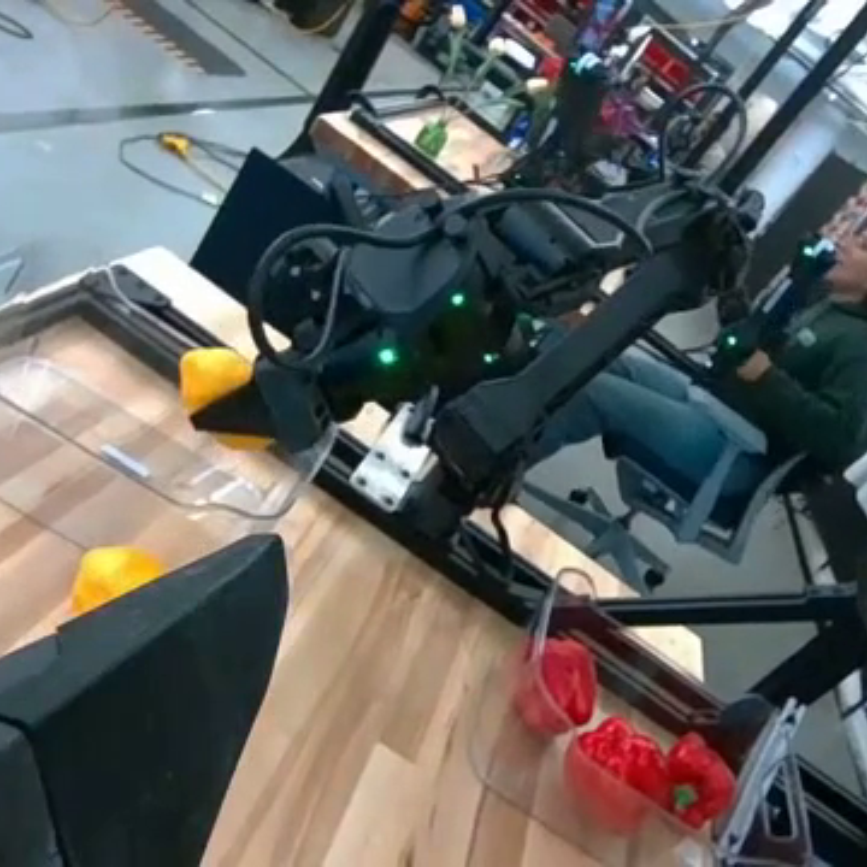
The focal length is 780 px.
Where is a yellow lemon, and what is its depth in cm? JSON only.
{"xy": [116, 567], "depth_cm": 47.8}
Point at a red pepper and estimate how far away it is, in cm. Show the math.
Position in the image: (615, 767)
Edges: (579, 735), (649, 805)
Apparent span = √((649 - 579)² + (805 - 735)²) = 99 px
Real span ≈ 6.9 cm
Depth = focal length · real span / apparent span = 780 · 6.9 / 99 = 54.4 cm
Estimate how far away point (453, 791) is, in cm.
56.2
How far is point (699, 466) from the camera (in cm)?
208.7
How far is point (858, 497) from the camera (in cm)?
371.3
